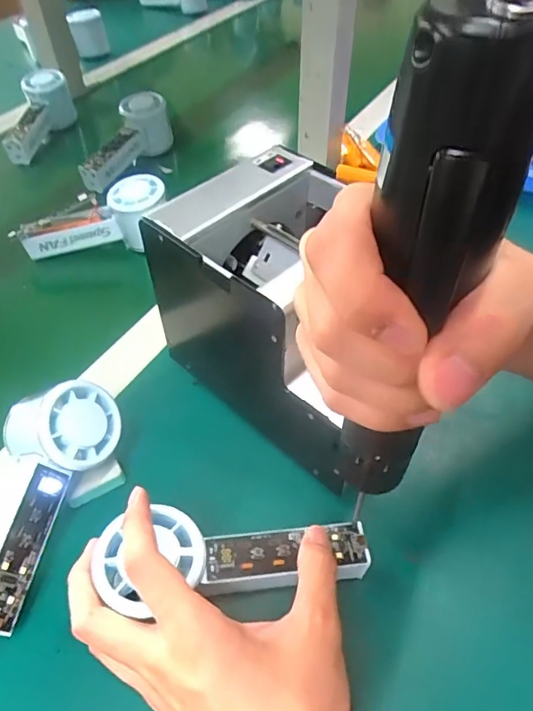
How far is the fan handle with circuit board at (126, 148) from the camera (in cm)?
62.8
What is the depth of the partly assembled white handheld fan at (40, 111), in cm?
67.6
